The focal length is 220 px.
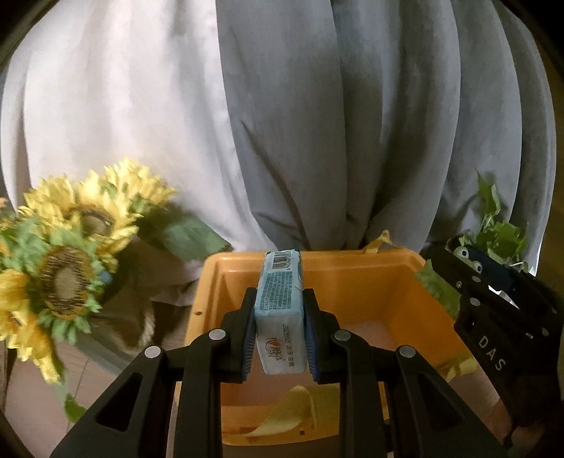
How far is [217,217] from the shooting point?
28.1 cm

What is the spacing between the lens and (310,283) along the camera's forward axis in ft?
0.887

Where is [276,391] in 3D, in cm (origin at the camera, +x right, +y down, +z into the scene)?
(-0.3, 19.1, 22.4)

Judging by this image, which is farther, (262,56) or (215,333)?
(262,56)

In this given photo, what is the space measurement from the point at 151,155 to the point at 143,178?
0.076 m

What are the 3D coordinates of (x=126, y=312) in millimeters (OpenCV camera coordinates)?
(-153, 73, 169)

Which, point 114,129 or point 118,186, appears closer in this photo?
point 118,186

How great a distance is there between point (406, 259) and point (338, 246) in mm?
110

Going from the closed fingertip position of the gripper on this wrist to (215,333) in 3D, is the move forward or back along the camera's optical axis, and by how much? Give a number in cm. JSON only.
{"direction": "back", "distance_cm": 5.4}

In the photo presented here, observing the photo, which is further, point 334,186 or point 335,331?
point 334,186

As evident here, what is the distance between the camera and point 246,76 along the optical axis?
22.2cm

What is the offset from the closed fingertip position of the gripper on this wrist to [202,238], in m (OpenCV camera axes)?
(-0.095, -0.035, 0.124)

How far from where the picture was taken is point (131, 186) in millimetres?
157

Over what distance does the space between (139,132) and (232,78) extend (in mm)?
146

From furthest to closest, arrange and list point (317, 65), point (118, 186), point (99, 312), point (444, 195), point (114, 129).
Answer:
point (444, 195), point (114, 129), point (317, 65), point (118, 186), point (99, 312)

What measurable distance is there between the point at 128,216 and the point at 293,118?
198 mm

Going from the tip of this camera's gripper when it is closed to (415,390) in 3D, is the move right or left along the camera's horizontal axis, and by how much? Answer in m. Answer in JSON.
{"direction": "right", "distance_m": 0.041}

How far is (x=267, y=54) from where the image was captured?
18.3cm

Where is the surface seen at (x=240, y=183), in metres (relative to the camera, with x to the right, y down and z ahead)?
(-0.061, -0.086, 0.325)

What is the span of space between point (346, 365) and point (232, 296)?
223mm

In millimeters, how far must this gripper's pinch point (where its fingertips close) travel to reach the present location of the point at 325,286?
160

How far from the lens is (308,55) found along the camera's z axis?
170 mm

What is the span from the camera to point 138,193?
0.162 m

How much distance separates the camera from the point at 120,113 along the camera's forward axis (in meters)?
0.189

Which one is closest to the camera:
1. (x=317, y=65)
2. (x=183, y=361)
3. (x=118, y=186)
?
(x=183, y=361)

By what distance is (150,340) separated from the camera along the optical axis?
0.203 m

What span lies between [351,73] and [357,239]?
0.258 meters
